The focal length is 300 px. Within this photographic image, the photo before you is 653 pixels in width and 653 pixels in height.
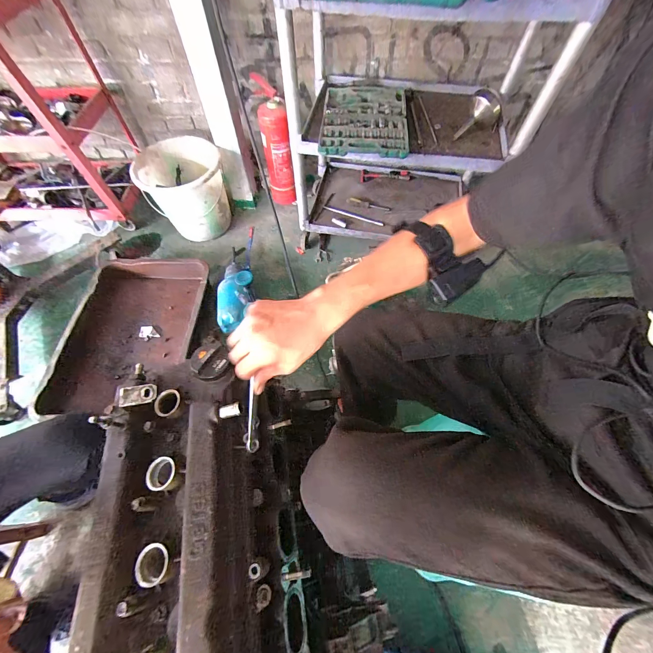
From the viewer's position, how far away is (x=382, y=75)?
3.993 ft

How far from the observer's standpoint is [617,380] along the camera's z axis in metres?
0.32

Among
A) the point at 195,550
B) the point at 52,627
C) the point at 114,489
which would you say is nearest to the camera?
the point at 195,550

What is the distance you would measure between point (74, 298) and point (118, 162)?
682 mm

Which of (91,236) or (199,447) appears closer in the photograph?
(199,447)

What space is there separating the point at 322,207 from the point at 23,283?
1.19m

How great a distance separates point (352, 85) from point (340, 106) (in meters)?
0.18

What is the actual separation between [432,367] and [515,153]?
769 millimetres

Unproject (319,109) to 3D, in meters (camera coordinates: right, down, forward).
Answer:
(-0.024, -0.780, 1.064)

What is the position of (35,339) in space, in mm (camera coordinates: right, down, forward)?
(-1096, 51, 1113)

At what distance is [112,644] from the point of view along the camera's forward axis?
0.28 meters

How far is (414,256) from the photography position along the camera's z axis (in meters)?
0.34

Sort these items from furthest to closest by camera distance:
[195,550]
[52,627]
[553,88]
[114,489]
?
[553,88] > [52,627] > [114,489] > [195,550]

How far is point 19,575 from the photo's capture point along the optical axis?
764mm

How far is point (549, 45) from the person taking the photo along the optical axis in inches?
46.13

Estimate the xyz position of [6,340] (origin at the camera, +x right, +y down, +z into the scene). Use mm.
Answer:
(-1117, 50, 1032)

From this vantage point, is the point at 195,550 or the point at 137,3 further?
the point at 137,3

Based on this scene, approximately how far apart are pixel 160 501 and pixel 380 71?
1575 mm

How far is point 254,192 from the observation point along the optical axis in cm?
142.4

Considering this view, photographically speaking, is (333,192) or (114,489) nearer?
(114,489)

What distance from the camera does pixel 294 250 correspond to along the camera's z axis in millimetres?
1323

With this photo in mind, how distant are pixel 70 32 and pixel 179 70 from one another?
331 mm

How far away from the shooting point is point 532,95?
1288mm
